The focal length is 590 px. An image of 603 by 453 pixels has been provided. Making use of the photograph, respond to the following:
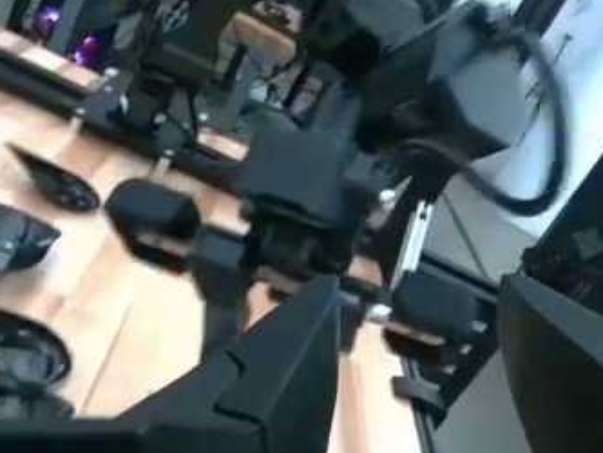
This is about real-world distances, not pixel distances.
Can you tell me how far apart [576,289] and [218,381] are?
34.27 inches

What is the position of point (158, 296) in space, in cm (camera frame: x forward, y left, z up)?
(52.8, 12.2, -6.0)

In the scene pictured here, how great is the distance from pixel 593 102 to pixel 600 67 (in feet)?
0.698

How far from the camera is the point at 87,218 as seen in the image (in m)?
0.578

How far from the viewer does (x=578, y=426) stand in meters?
0.073

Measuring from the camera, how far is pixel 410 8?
0.927 feet

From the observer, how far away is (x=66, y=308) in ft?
1.533

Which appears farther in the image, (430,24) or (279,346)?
(430,24)

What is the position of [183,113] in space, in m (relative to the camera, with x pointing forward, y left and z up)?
(0.752, 0.145, 0.143)

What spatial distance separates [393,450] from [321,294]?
1.471 feet

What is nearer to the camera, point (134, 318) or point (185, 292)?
point (134, 318)

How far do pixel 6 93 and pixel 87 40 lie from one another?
1617 mm

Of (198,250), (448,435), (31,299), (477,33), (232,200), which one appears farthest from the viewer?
(232,200)

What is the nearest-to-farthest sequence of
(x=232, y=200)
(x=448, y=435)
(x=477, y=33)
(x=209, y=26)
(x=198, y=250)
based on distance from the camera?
(x=477, y=33)
(x=198, y=250)
(x=448, y=435)
(x=209, y=26)
(x=232, y=200)

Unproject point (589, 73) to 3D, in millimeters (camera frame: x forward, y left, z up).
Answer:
(3406, -1777, 946)

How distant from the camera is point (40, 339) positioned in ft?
1.368

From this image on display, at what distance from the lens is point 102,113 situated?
2.386 feet

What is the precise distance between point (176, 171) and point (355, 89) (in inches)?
19.00

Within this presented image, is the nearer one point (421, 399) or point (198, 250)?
point (198, 250)

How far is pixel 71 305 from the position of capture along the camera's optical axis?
473mm

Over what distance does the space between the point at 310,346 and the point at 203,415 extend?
21 mm

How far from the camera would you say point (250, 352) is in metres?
0.076

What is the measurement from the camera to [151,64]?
723 mm
